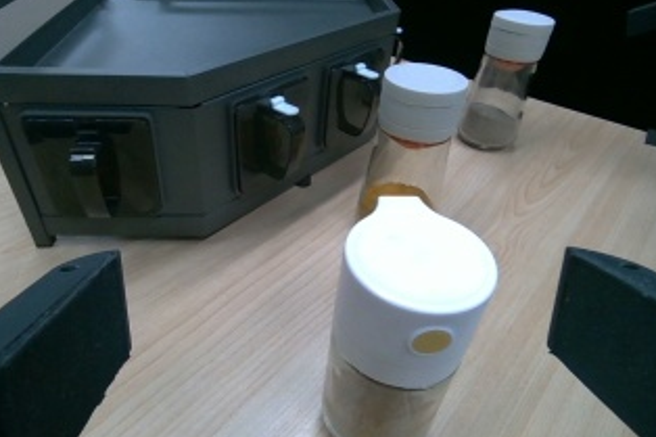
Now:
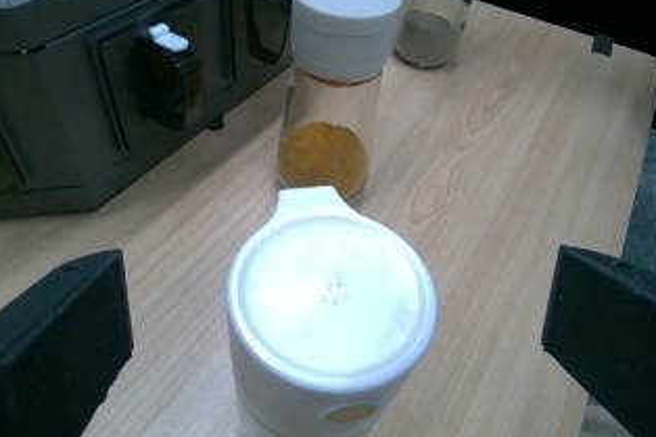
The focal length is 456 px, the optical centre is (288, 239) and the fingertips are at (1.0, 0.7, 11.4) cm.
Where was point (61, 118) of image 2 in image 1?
[196, 156]
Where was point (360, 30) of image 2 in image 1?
[435, 103]
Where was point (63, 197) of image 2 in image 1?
[184, 223]
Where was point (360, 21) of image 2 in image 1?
[435, 96]
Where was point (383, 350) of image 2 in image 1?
[459, 292]
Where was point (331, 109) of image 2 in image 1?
[406, 169]
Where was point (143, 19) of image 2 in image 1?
[266, 92]
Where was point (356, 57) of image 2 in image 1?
[431, 123]
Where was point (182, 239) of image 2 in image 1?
[274, 266]
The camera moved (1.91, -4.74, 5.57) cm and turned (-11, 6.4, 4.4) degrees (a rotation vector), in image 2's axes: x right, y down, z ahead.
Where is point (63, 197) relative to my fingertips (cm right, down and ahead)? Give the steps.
In image 1: (184, 223)
Lens distortion: small
With the camera's turn undone = (184, 223) rotated by (11, -6.4, -4.4) degrees = (121, 142)
Parallax in x = 121 − 63 = 58 px
Pixels from centre = 121 − 288 = -167 px
Depth = (focal length × move right − pixels from centre × move ahead) / parallax = (456 × 1.91 − (-167) × 5.57) / 58 = (870.96 − (-930.19)) / 58 = 1801.15 / 58 = 31.1 cm
Right of the camera = (x − centre x) × depth / focal length = (63 − 288) × 31.1 / 456 = -15.3 cm
Down from the camera = (y − centre y) × depth / focal length = (197 − 239) × 31.1 / 456 = -2.9 cm
Offset = (right, down, depth) − fingertips = (-15.3, -2.9, 31.1) − (1.0, 0.7, 11.4) = (-16.3, -3.6, 19.7) cm
Is that point where the fingertips would close? no
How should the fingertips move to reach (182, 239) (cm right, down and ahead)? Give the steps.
In image 1: (274, 266)
Lens distortion: small
With the camera's turn undone = (274, 266) rotated by (11, -6.4, -4.4) degrees = (221, 181)
Parallax in y = 181 − 239 = -58 px
Pixels from centre = 181 − 239 = -58 px
Depth = (focal length × move down − pixels from centre × move ahead) / parallax = (456 × (-4.74) − (-58) × 5.57) / (-58) = (-2161.44 − (-323.06)) / (-58) = -1838.38 / (-58) = 31.7 cm
Right of the camera = (x − centre x) × depth / focal length = (182 − 288) × 31.7 / 456 = -7.4 cm
Down from the camera = (y − centre y) × depth / focal length = (239 − 239) × 31.7 / 456 = 0.0 cm
Offset = (right, down, depth) − fingertips = (-7.4, 0.0, 31.7) − (1.0, 0.7, 11.4) = (-8.4, -0.7, 20.3) cm
Is that point where the fingertips would close? no
